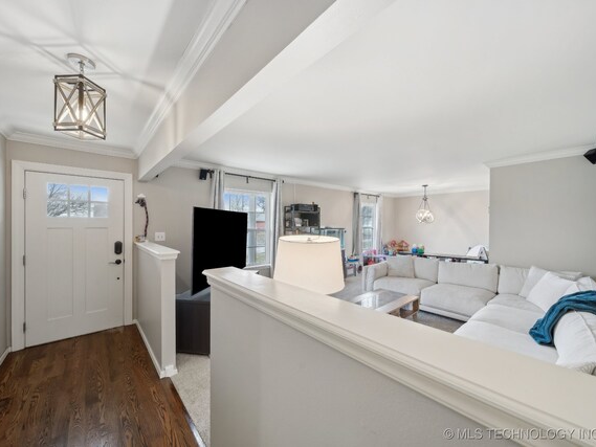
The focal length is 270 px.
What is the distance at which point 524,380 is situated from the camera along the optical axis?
452 mm

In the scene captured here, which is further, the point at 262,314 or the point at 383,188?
the point at 383,188

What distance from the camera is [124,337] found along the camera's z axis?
125 inches

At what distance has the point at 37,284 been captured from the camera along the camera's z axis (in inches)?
117

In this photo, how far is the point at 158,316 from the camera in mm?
2467

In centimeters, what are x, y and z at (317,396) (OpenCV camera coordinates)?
(6, 54, 83)

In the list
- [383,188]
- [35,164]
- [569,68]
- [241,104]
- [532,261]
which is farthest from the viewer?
[383,188]

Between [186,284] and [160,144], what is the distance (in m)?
2.19

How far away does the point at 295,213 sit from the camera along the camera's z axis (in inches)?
213

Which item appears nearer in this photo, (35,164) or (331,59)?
(331,59)

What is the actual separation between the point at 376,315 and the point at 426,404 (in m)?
0.25

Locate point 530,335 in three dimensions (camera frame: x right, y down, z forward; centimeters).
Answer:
(207, 100, 238)

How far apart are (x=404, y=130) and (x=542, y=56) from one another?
4.07ft

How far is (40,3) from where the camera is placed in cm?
121

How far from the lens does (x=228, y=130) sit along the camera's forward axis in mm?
2773

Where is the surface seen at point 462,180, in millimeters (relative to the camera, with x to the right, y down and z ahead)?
(3489, -912, 5666)

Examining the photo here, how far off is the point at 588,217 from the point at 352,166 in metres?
3.06

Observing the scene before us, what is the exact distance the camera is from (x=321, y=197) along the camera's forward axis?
622 cm

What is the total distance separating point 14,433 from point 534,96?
171 inches

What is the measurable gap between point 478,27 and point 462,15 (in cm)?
14

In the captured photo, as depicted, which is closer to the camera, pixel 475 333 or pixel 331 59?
pixel 331 59

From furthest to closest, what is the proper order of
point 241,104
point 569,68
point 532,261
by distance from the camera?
point 532,261 → point 569,68 → point 241,104

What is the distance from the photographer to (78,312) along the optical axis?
3.20 m
